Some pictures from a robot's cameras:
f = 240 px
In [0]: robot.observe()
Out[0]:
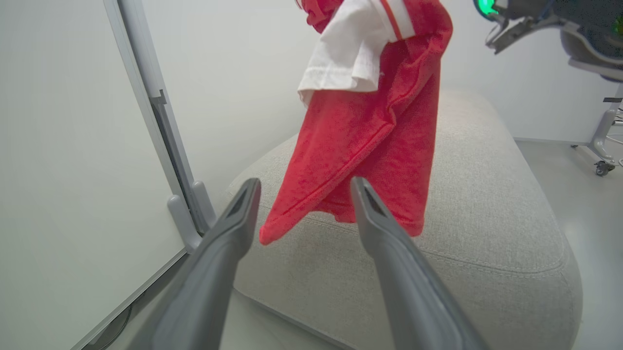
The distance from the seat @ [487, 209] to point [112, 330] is 32.4 in.
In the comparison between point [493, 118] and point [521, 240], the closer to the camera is point [521, 240].
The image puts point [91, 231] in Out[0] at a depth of 18.3 in.
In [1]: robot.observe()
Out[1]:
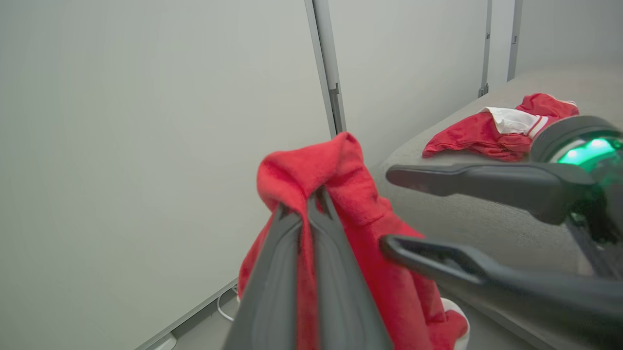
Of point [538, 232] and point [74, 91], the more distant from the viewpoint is point [74, 91].
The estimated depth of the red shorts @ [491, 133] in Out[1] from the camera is 17.7 in.
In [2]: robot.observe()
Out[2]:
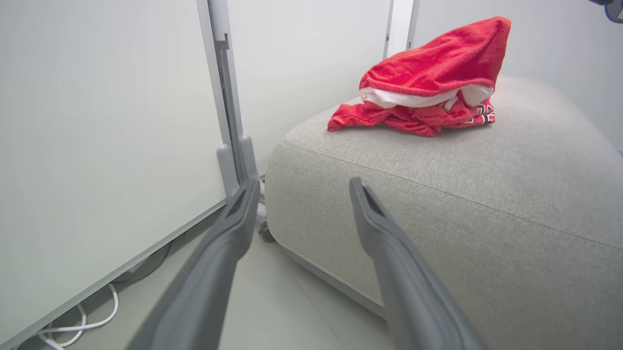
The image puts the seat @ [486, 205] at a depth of 10.3 in.
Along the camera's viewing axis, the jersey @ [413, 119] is 14.4 in out.
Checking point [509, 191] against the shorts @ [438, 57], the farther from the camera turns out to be the shorts @ [438, 57].
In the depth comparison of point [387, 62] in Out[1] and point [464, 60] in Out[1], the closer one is point [387, 62] in Out[1].
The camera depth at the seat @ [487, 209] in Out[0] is 12.1 in.
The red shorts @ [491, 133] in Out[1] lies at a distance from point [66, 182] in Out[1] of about 32.2 in.
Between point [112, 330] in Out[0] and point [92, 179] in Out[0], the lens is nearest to point [92, 179] in Out[0].
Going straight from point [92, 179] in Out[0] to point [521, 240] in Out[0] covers 28.0 in.
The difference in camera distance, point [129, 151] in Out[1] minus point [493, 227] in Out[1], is 3.6 in.
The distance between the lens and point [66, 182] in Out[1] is 17.0 in.
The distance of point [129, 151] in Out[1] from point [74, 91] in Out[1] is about 5.4 in.
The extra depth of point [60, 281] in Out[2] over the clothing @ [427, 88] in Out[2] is 3.1 in.
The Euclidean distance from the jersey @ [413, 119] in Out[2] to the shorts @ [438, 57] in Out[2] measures 3.7 in.
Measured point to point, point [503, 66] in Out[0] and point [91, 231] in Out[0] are 58.6 in apart.
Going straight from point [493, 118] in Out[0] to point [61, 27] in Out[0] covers 37.2 in.
